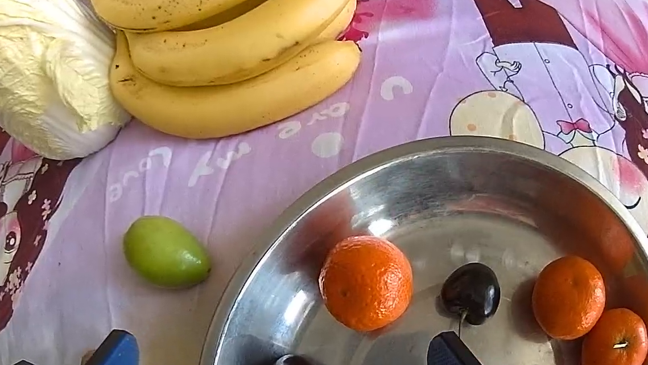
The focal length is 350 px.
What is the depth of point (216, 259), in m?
0.19
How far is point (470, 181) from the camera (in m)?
0.15
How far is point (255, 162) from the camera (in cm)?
21.0
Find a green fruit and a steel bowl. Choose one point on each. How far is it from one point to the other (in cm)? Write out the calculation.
Green fruit: at (158, 246), depth ≈ 17.6 cm
Steel bowl: at (506, 205), depth ≈ 14.8 cm
Gap in the image plane ≈ 17.8 cm
Depth gap = 17.6 − 14.8 = 2.8 cm
Straight-line distance = √(gap in the image plane² + depth gap²) = √(17.8² + 2.8²) = 18.0 cm
